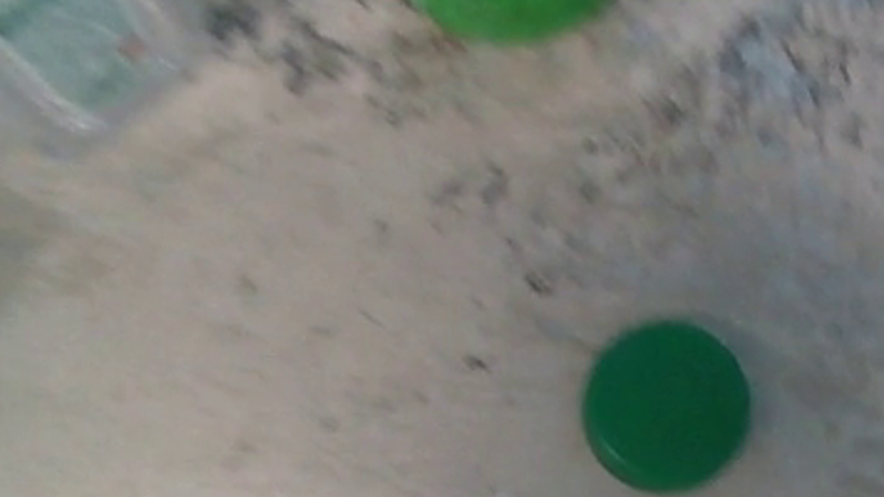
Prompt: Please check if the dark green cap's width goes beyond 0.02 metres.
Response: yes

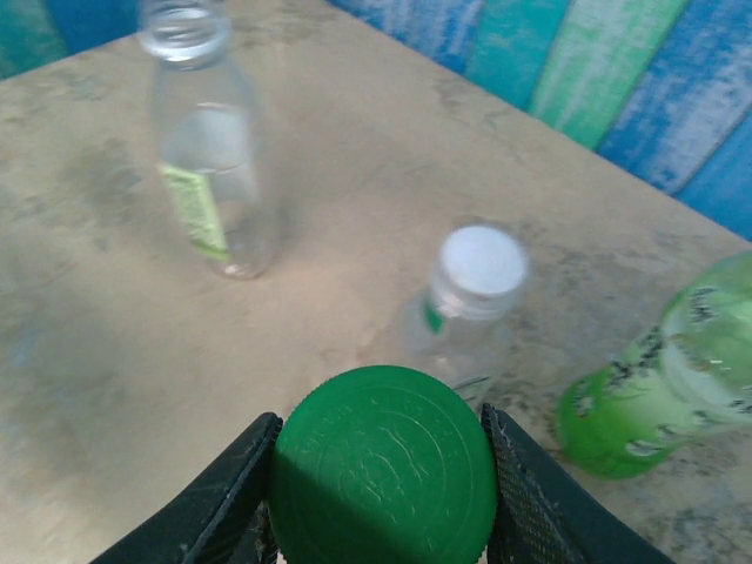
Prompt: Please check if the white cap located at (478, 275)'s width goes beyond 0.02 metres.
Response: yes

